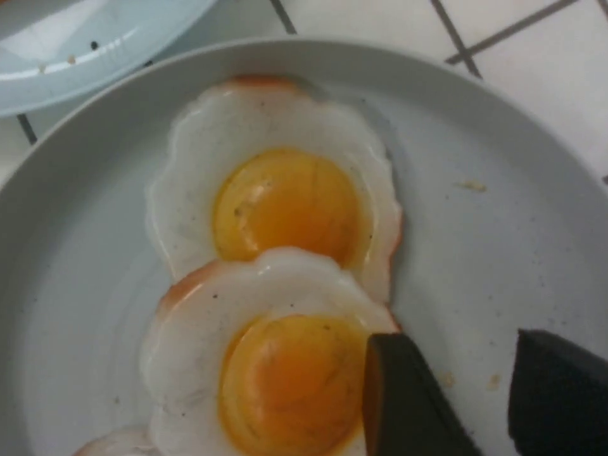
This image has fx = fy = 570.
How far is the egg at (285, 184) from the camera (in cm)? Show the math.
Real size ~ 6.5 cm
Edges: (159, 172), (395, 196)
Size in the image = sqrt((395 - 159)**2 + (196 - 172)**2) = 237 px
Distance from the camera = focal length * real size / size in the image = 570 * 6.5 / 237 = 15.6 cm
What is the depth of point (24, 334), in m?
0.165
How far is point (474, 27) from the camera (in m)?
0.163
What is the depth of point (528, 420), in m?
0.103
